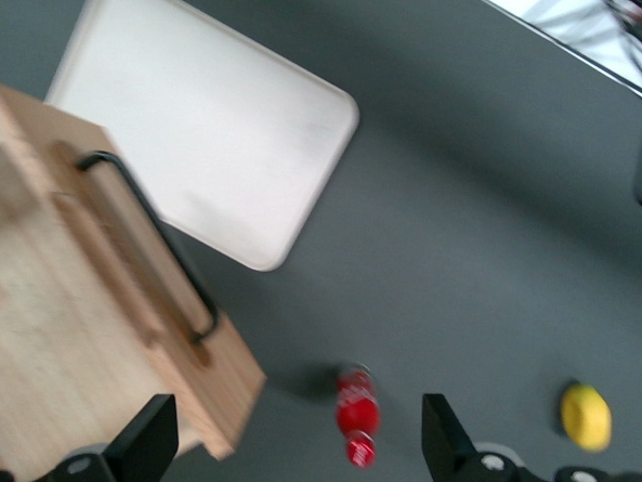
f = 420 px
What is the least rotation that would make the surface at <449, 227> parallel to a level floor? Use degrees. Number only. 0
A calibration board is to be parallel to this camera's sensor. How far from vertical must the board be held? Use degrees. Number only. 84
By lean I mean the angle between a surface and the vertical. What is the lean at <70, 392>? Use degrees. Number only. 87
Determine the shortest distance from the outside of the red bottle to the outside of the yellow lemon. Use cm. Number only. 28.0
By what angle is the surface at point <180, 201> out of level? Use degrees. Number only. 0
